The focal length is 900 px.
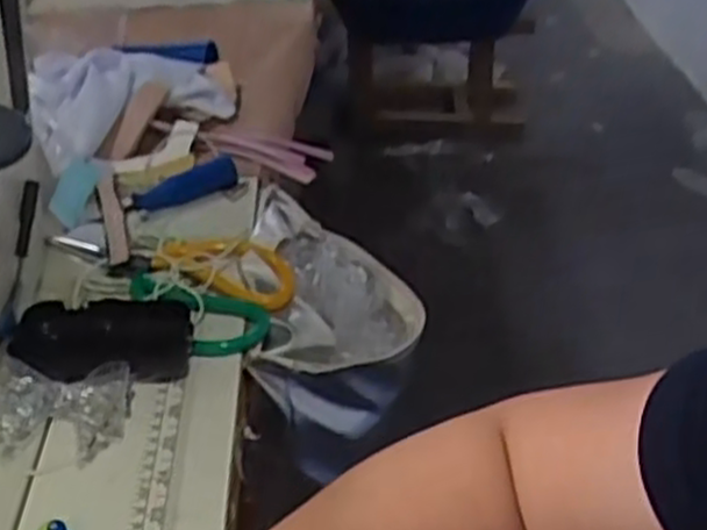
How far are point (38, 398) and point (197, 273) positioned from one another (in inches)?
5.53

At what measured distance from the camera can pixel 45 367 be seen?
22.15 inches

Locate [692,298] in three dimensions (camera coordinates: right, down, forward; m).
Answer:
(0.691, 0.068, 1.860)

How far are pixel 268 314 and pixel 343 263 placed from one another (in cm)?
10.8

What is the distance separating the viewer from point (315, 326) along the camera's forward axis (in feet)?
2.030

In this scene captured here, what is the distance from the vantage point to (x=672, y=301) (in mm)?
1844

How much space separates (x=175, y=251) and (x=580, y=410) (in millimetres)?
344

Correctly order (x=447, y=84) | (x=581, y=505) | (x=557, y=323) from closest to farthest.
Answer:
(x=581, y=505) → (x=557, y=323) → (x=447, y=84)

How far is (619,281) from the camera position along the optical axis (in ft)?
5.931

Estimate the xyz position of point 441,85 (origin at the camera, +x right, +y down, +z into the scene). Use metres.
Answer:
(0.250, -0.513, 2.575)

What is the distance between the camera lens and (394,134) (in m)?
2.226

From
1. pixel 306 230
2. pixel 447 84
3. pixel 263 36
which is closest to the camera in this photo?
pixel 306 230

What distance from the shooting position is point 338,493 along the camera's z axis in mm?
381

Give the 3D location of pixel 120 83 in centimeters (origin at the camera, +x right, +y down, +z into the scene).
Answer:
(-20.9, -16.3, 80.0)

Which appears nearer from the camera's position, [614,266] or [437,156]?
[614,266]

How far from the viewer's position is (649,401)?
34.2cm

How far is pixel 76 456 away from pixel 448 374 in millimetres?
1208

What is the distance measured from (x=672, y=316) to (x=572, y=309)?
22.9cm

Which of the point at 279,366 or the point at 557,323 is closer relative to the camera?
the point at 279,366

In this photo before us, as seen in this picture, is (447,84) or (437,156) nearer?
(437,156)

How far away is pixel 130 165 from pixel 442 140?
147.3 cm

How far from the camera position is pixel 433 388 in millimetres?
1658

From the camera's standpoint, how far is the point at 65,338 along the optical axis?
22.67 inches
